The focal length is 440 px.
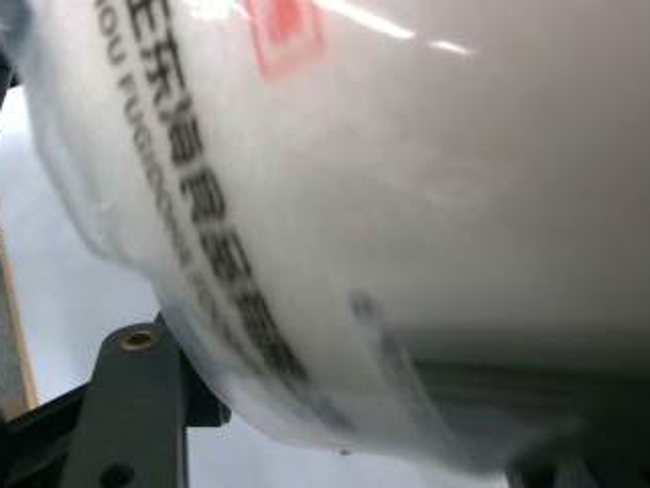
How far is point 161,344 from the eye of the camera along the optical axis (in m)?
0.075

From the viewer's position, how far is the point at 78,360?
0.596 ft

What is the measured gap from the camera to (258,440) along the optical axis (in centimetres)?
16.4

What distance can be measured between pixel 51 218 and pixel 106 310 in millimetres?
74

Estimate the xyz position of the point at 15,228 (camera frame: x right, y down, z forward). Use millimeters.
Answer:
(-168, -8, 225)

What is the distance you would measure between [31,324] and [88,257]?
4.1 centimetres

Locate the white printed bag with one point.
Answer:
(427,204)

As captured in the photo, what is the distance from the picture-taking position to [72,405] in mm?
69

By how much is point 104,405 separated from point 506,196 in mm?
59

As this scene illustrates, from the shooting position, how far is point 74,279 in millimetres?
206

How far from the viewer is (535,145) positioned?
0.145 feet

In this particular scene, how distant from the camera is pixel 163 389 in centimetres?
6.6

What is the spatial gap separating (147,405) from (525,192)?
0.056 meters

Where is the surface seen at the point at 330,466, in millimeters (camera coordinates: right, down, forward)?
(2, 80, 159)

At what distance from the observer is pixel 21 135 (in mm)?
270
